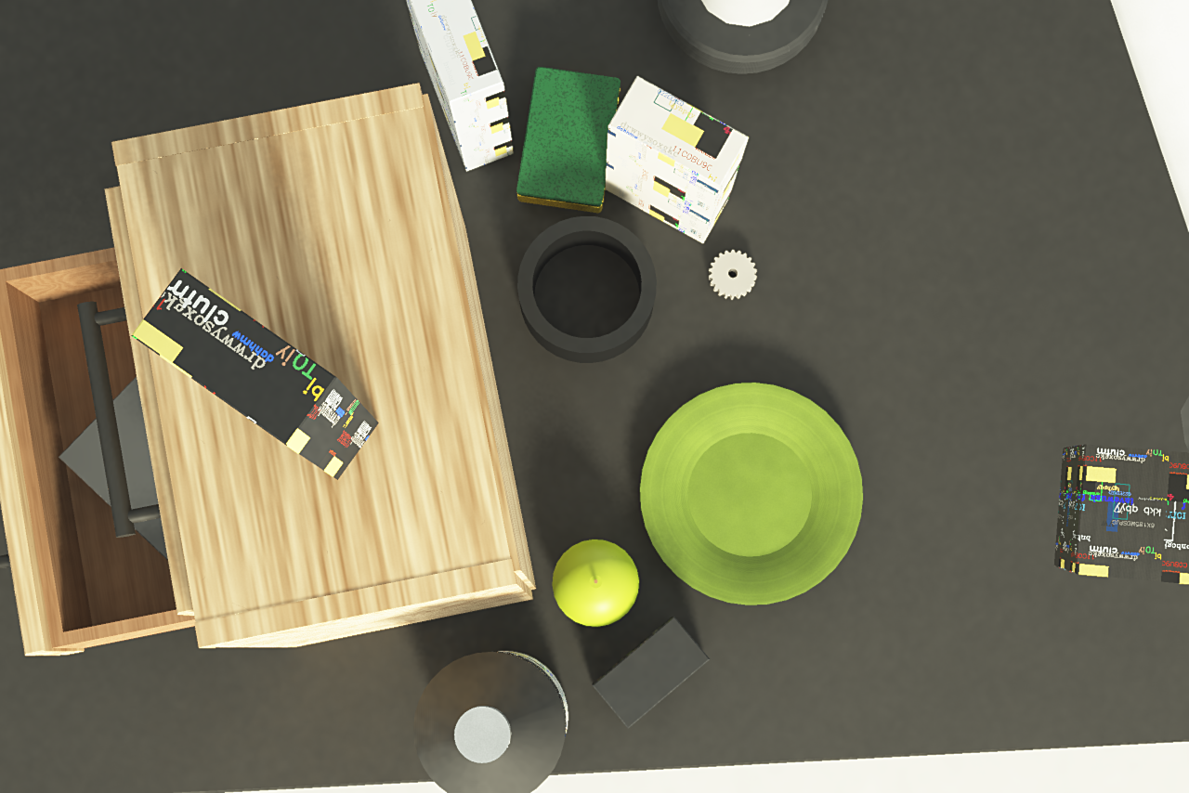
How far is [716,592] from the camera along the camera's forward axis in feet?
4.375

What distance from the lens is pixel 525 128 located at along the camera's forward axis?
4.569ft

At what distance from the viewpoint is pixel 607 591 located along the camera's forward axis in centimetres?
129.6

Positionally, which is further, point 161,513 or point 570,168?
point 570,168

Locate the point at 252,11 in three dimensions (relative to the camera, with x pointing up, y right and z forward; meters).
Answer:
(0.282, -0.251, 1.403)

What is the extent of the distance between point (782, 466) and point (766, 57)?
29.3 cm

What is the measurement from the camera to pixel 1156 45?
0.713 m

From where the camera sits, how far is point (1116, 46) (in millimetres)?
1403

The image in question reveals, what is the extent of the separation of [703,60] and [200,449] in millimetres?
539

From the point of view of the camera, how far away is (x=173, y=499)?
3.395 ft

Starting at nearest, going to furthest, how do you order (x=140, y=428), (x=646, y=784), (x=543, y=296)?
1. (x=140, y=428)
2. (x=543, y=296)
3. (x=646, y=784)

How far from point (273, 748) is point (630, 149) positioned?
0.484 m

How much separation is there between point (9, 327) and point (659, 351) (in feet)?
1.481

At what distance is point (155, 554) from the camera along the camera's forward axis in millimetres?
1227

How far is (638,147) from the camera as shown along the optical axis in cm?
122.6

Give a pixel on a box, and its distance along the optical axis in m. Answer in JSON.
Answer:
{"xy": [256, 373], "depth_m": 0.849}

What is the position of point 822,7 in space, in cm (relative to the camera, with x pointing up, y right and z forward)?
(27.9, 16.3, 137.1)

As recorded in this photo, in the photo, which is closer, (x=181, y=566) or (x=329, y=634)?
(x=181, y=566)
